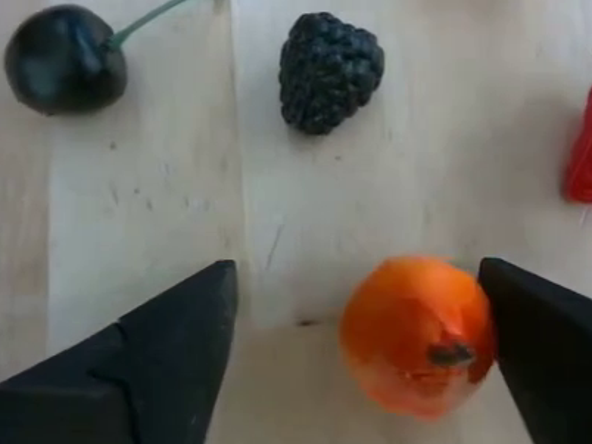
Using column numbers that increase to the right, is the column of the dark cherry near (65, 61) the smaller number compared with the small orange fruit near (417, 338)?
Yes.

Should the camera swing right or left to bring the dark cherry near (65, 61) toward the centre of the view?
Left.

